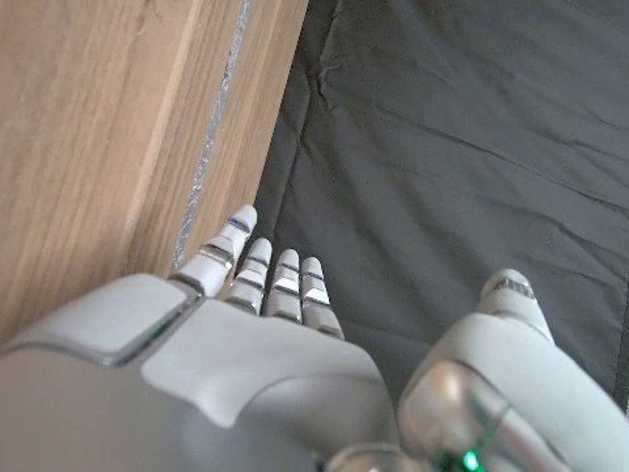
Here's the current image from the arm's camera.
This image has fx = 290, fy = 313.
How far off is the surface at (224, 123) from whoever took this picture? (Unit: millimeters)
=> 303mm.
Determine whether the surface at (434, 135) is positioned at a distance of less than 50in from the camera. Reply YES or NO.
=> YES.
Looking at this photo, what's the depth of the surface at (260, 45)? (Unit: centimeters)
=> 35.2cm.
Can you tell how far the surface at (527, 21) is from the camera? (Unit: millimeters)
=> 637mm.
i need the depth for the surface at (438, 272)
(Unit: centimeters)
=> 56.2cm.
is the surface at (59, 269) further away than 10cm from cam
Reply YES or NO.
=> YES.
